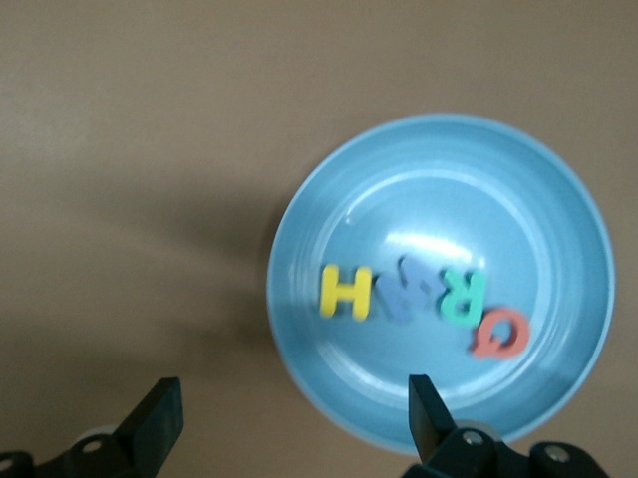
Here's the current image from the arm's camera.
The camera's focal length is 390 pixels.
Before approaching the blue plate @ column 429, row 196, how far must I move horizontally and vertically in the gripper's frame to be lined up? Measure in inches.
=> 3.1 in to the right, then 3.1 in up
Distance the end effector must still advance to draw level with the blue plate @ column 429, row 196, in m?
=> Roughly 0.083 m
